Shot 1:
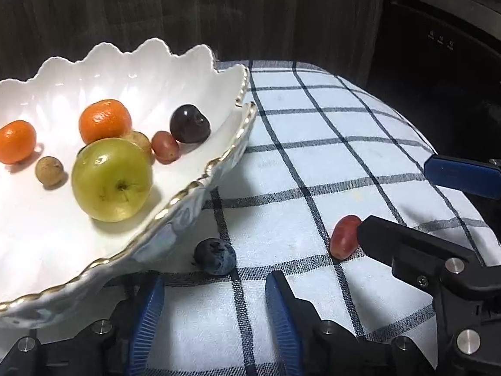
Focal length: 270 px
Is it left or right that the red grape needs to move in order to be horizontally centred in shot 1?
left

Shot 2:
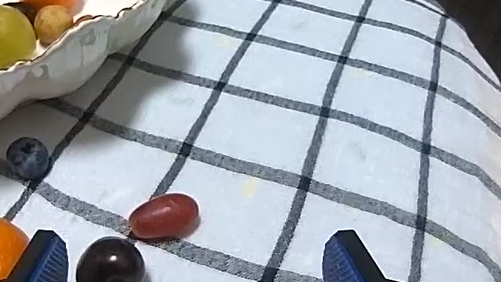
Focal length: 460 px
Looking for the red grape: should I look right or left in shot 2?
left

